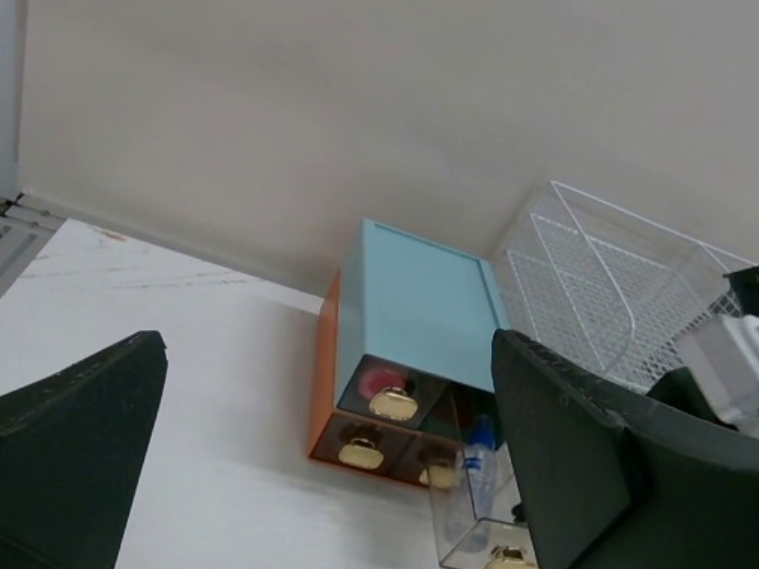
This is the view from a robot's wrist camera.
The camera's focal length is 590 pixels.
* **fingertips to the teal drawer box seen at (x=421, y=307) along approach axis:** 9.9 in.
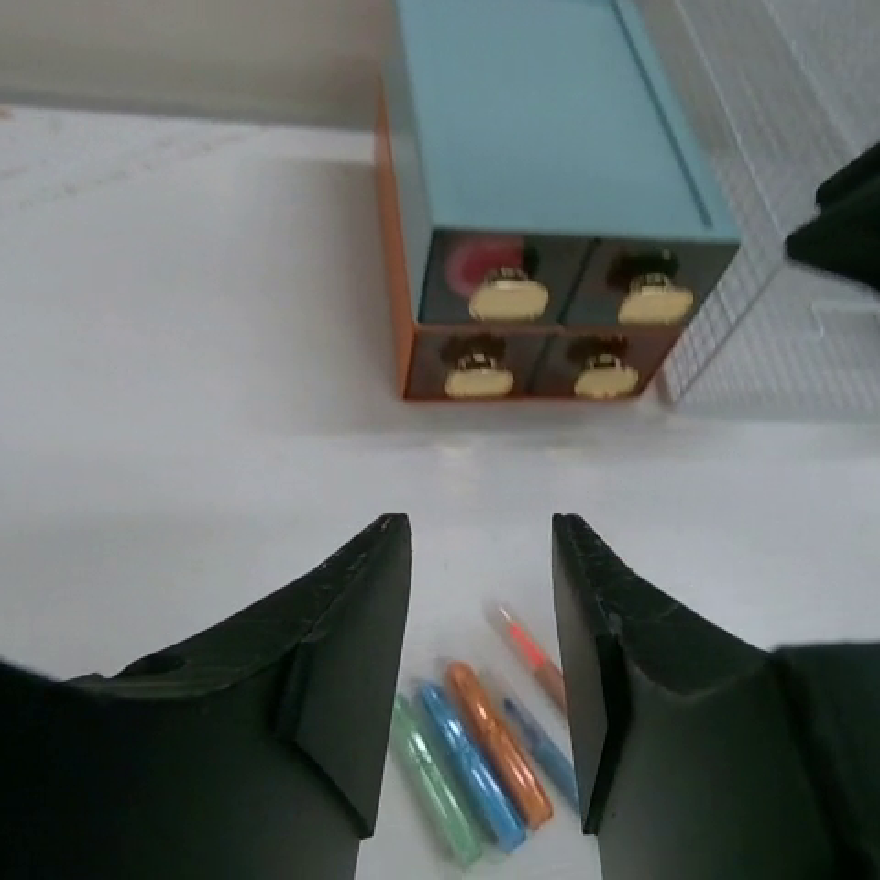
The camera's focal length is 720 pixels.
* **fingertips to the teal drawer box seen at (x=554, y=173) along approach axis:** 10.1 in.
